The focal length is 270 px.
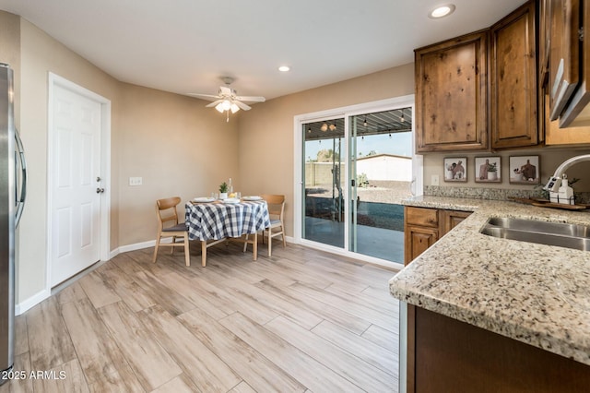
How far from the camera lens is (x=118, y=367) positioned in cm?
164

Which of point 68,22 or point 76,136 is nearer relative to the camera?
point 68,22

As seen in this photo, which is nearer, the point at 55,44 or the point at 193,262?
the point at 55,44

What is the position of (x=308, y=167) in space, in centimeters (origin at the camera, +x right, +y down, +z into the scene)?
(22, -47, 433)

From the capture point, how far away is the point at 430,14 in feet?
7.24

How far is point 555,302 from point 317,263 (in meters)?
3.05

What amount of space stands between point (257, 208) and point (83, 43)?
2.53 metres

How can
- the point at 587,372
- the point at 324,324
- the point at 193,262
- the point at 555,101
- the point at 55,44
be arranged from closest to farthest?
the point at 587,372 → the point at 555,101 → the point at 324,324 → the point at 55,44 → the point at 193,262

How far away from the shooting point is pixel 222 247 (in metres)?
4.18

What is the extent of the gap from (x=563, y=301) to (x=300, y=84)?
3.86 meters

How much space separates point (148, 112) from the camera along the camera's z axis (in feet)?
13.3

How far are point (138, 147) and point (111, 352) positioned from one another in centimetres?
306

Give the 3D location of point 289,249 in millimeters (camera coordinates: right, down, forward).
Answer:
(-93, 821, 4113)

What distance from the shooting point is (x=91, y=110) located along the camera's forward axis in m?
3.33

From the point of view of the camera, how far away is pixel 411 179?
3209mm

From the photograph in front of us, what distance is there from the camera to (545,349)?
1.45ft

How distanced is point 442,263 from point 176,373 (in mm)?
1655

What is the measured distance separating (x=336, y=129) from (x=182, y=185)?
107 inches

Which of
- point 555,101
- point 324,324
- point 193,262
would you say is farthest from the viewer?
point 193,262

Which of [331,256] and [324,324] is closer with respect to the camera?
[324,324]

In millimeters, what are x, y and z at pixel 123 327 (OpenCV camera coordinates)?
(-1323, 1011, 2045)

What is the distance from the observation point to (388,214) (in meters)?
3.56

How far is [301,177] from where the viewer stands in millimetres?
4336
